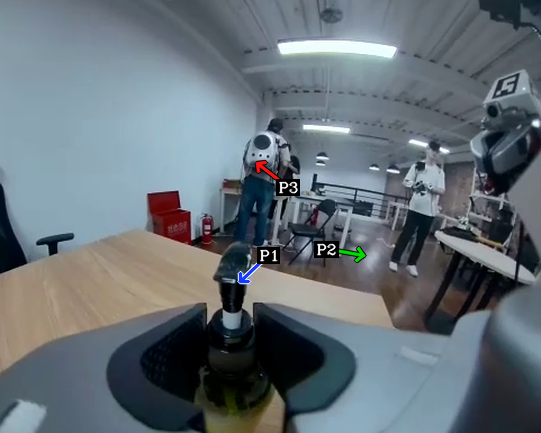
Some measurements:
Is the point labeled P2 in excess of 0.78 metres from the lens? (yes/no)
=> Yes
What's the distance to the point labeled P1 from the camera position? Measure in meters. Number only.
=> 0.07
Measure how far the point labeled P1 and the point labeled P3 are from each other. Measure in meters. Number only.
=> 1.63
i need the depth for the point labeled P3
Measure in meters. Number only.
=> 1.60
